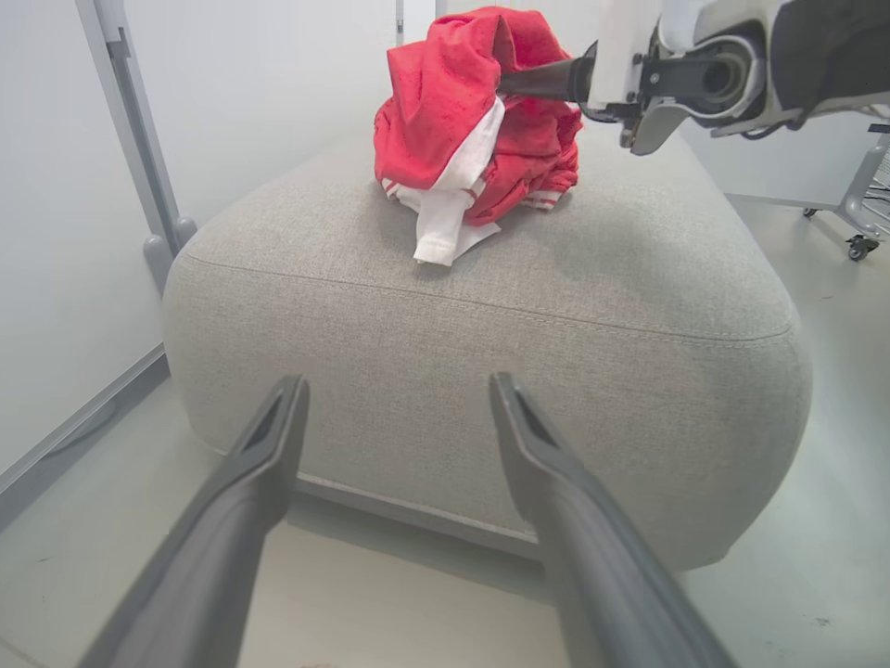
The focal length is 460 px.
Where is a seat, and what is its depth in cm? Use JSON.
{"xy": [463, 370], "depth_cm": 33.0}
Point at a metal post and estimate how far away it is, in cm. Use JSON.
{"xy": [136, 140], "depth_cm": 62.1}
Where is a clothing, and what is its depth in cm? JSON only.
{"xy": [463, 102], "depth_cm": 29.0}
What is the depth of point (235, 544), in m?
0.07
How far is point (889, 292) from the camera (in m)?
0.96
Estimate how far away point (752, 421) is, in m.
0.29
